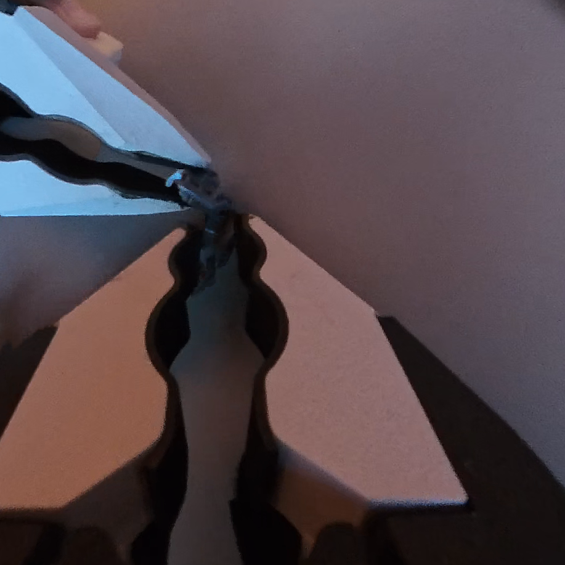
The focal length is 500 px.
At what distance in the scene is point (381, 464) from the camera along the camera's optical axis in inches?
2.84

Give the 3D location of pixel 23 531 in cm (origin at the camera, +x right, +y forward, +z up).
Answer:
(-3.2, 5.9, -3.1)

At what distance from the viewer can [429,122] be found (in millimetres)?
155

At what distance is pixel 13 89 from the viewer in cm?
12.9

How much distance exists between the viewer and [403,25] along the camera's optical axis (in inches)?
6.64

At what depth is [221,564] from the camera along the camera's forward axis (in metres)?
0.137

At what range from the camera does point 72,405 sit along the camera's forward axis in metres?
0.075

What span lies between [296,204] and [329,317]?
7.3 cm

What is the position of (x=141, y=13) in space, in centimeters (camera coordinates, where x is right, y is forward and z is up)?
(-7.0, 23.0, 13.2)

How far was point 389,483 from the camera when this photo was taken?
0.070 m

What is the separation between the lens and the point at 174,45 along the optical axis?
21.2cm

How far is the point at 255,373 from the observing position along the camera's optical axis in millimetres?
151

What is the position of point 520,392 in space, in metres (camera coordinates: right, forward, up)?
(0.054, 0.124, -0.025)
